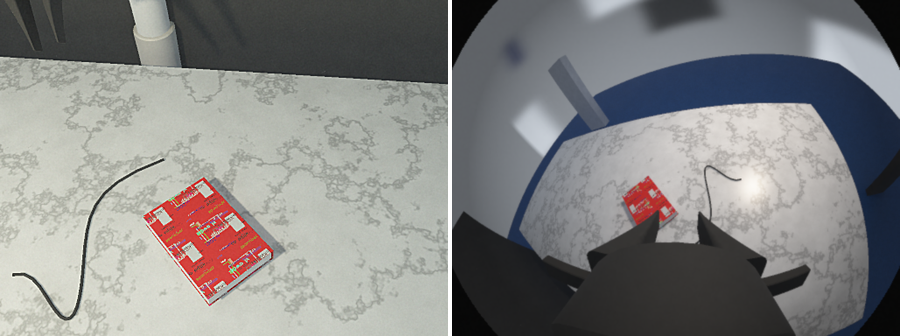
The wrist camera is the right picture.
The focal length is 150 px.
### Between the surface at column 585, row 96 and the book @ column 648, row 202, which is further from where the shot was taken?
surface at column 585, row 96

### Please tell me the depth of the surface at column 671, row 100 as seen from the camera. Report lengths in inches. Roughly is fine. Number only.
91

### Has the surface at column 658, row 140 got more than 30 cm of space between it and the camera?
Yes

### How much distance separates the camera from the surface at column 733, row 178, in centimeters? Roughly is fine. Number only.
42

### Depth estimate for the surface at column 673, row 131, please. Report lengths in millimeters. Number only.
655

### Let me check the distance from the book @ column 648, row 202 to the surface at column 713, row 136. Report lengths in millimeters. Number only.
335

